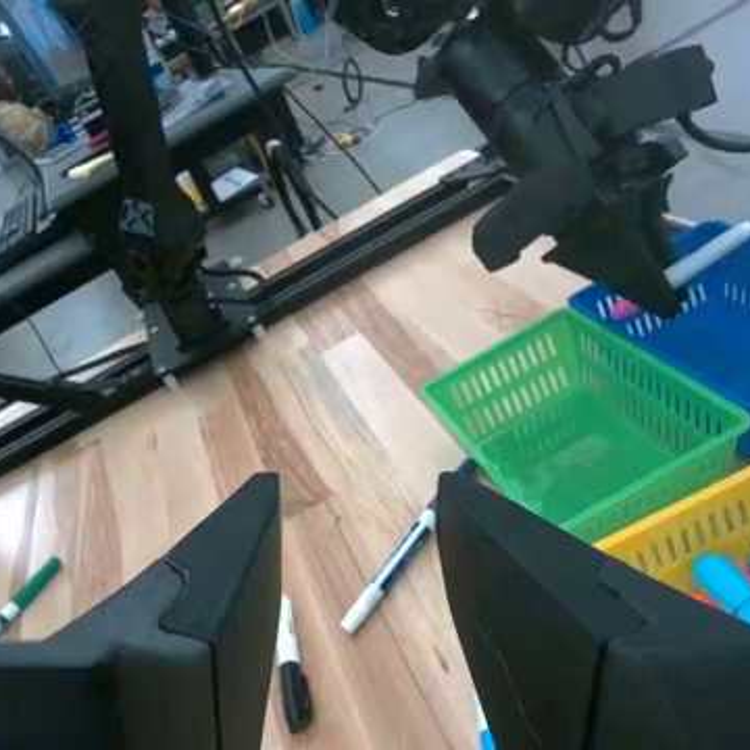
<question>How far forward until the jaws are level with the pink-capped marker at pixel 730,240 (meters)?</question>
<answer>~0.288 m.</answer>
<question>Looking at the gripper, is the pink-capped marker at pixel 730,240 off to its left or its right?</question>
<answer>Right.</answer>
